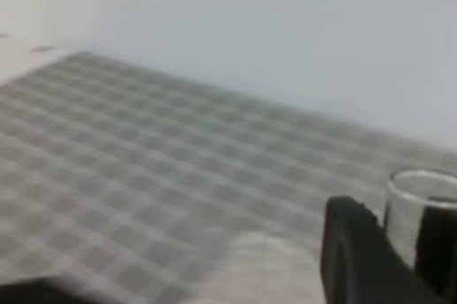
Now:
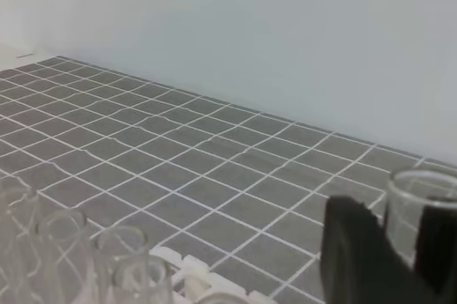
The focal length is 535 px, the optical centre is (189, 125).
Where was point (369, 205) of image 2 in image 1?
[368, 188]
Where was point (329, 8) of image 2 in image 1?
[330, 31]
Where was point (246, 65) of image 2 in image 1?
[257, 70]
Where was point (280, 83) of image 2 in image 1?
[286, 85]
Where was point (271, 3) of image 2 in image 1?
[281, 23]
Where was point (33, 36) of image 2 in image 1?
[49, 33]
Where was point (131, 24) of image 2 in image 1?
[150, 30]
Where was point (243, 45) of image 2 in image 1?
[255, 54]
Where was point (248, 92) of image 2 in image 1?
[258, 91]
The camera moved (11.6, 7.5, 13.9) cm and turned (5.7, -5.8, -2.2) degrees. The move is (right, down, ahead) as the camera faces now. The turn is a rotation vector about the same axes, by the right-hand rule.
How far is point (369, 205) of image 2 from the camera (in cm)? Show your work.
In image 1: (368, 188)
Lens distortion: small
Corrected for the turn = (368, 188) rotated by (-5.7, 5.8, 2.2) degrees = (431, 255)
Shift in x = 431 - 369 = 62 px
Pixels from centre = 431 - 189 = 242 px
Depth = (focal length * move right - pixels from centre * move ahead) / shift = (535 * 11.6 - 242 * 13.9) / 62 = (6206 - 3363.8) / 62 = 2842.2 / 62 = 45.8 cm
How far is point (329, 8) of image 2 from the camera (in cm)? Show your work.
In image 1: (330, 31)
Lens distortion: small
Corrected for the turn = (330, 31) rotated by (-5.7, 5.8, 2.2) degrees = (390, 90)
Shift in y = 90 - 8 = 82 px
Pixels from centre = 90 - 125 = -35 px
Depth = (focal length * move down - pixels from centre * move ahead) / shift = (535 * 7.5 - (-35) * 13.9) / 82 = (4012.5 - (-486.5)) / 82 = 4499 / 82 = 54.9 cm
